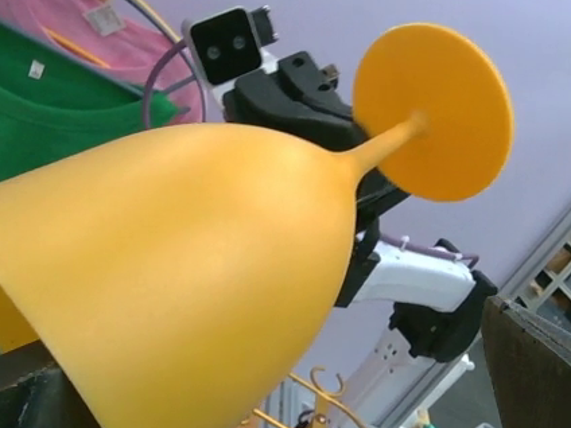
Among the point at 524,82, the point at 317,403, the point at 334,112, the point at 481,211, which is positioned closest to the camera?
the point at 334,112

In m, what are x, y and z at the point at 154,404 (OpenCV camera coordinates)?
(-0.025, 0.037, 0.103)

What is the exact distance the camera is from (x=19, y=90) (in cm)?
60.0

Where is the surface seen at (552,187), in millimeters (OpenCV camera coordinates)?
(475, -47, 898)

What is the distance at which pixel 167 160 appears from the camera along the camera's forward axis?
0.13 metres

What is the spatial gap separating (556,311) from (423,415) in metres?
3.58

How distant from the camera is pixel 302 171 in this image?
0.14 metres

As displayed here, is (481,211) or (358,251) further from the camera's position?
(481,211)

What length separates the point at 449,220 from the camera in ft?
3.03

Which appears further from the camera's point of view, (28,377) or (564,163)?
(564,163)

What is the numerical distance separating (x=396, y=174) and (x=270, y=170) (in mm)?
100

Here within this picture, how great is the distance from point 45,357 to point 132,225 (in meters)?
0.03

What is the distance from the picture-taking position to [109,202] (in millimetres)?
116

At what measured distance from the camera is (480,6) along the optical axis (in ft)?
2.59

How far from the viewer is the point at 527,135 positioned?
863 mm

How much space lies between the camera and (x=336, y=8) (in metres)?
0.80

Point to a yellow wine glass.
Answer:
(185, 284)

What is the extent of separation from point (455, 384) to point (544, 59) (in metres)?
3.40
